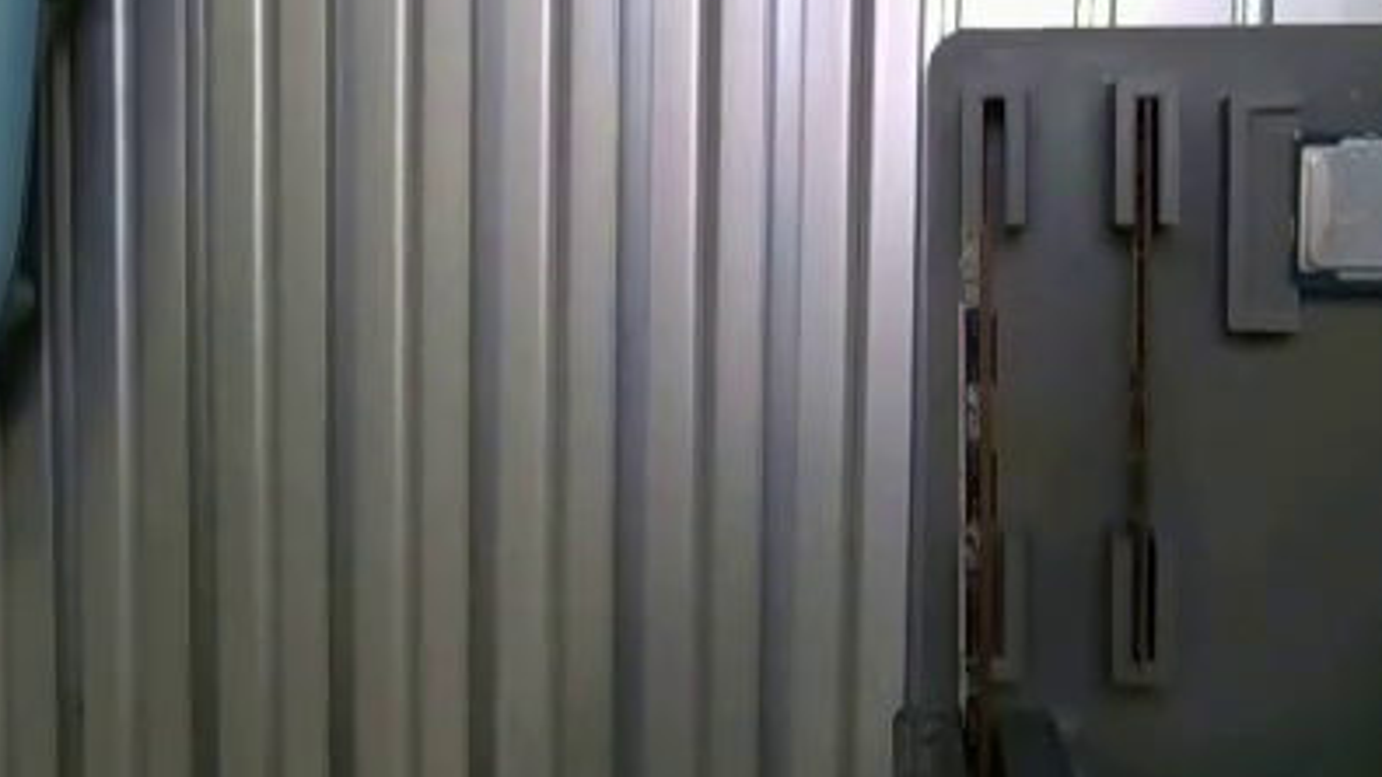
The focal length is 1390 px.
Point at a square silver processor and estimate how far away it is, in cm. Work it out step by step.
Pixel: (1369, 194)
Edges: (1369, 138), (1369, 281)
Apparent size = 281 - 138 = 143 px
Physical size: about 3.4 cm
Depth = focal length * physical size / apparent size = 1390 * 3.4 / 143 = 33.0 cm
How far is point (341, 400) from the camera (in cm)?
37.2
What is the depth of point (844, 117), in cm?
35.4
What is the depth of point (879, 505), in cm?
35.9
